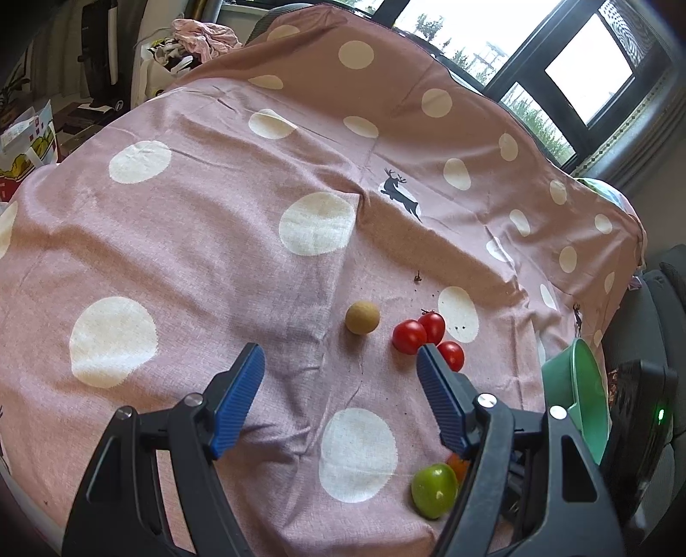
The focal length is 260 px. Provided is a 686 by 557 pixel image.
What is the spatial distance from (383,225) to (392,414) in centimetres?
17.7

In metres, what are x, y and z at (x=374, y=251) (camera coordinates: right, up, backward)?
(0.030, 0.028, -0.256)

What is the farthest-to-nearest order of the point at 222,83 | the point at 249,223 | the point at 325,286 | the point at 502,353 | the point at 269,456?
the point at 222,83 > the point at 502,353 > the point at 249,223 > the point at 325,286 > the point at 269,456

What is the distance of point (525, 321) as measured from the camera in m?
0.280

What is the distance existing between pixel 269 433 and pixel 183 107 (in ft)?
1.185

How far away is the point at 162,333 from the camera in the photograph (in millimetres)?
136

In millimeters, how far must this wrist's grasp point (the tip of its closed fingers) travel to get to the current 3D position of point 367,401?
71

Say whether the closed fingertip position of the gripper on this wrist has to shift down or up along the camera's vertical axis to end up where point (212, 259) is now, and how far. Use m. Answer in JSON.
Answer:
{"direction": "up", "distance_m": 0.050}

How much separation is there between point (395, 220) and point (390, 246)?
0.027m

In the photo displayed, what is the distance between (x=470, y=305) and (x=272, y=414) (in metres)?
0.257

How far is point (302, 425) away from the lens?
0.391ft

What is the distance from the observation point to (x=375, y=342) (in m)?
0.206

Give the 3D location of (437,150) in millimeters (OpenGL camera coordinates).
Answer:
(178, 245, -431)

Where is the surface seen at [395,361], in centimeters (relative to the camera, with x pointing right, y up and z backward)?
(4.2, -6.6, -20.4)

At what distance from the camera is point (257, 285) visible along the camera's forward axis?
0.178 meters

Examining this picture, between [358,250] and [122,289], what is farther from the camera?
[358,250]

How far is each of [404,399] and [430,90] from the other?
53.6cm

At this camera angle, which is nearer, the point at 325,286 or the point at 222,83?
the point at 325,286

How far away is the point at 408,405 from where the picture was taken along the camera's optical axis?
0.611 feet

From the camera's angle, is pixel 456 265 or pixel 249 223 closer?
pixel 249 223

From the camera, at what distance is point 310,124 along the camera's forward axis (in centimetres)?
34.3

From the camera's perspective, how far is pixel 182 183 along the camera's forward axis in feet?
0.632

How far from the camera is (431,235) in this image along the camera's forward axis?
26.8 cm

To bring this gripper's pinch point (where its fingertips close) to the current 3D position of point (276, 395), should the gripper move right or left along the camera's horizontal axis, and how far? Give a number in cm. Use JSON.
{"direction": "left", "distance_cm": 3.7}

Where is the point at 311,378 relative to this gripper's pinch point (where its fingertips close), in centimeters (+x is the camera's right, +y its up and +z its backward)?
(-1.7, -1.9, -0.6)

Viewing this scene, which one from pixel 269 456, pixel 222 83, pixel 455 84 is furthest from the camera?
pixel 455 84

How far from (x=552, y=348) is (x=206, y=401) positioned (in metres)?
0.500
